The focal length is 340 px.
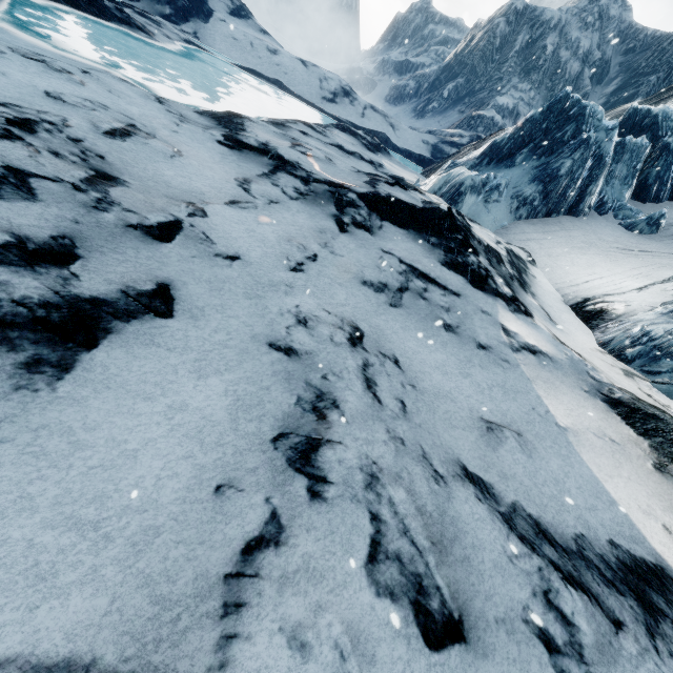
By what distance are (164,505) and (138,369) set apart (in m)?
1.34

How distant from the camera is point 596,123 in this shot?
18797mm

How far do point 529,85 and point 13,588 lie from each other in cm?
6834

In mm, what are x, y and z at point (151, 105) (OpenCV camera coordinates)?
(-4996, -6248, 9109)

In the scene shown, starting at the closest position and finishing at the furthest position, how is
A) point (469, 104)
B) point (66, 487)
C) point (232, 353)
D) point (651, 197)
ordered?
point (66, 487), point (232, 353), point (651, 197), point (469, 104)

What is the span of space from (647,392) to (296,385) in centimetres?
910

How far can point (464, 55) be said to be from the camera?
54.1 meters

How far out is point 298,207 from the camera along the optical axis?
7.81 metres

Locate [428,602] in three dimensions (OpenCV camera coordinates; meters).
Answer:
(0.71, 2.04, 2.58)

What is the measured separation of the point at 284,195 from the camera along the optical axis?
7922mm

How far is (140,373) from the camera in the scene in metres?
3.22

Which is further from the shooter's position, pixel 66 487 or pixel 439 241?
pixel 439 241

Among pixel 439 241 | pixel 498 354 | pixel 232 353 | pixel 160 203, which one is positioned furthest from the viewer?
pixel 439 241

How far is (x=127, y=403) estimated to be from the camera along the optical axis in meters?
2.97

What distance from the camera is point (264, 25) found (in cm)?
6500

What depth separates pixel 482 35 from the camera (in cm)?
5281

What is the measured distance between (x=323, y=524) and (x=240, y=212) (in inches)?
218

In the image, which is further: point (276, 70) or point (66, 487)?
point (276, 70)

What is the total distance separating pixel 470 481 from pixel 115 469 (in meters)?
3.49

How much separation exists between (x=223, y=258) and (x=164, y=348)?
1.98 m

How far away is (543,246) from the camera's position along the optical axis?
16125 millimetres

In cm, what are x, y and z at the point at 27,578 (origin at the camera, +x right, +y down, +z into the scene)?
(-179, 141, 195)

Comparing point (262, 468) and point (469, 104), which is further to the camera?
point (469, 104)
